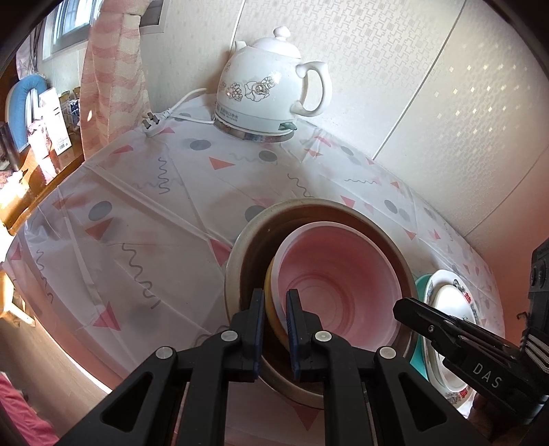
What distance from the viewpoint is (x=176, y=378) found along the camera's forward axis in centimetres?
6.1

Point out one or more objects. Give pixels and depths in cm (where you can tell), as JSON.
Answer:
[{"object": "teal plate", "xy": [420, 285], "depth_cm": 22.2}, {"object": "translucent pink bowl", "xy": [336, 274], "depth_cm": 18.9}, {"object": "large brown bowl", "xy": [237, 254], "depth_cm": 14.0}, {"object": "yellow bowl", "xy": [269, 303]}, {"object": "white kettle", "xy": [268, 100], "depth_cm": 25.6}]

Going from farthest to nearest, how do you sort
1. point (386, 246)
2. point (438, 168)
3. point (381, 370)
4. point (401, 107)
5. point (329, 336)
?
point (438, 168) → point (401, 107) → point (386, 246) → point (329, 336) → point (381, 370)

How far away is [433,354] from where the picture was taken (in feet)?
0.503

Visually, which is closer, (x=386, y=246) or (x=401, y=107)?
(x=386, y=246)

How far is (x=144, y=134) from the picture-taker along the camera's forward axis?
0.851 feet

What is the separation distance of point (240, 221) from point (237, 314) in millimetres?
133

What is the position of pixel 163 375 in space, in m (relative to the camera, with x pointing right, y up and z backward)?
(-0.038, -0.046, -0.054)

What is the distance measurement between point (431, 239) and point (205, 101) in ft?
1.754

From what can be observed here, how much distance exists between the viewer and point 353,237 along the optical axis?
0.173m

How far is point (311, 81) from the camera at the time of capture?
0.338m

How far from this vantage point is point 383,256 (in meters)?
0.168

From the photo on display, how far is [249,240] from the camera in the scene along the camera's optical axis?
149mm

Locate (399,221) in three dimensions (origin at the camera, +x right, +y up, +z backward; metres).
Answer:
(0.217, 0.031, -0.314)

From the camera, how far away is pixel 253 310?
3.87 inches

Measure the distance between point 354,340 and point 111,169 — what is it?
1.112 ft

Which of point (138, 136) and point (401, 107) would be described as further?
point (401, 107)

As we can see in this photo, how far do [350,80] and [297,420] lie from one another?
51.8 centimetres
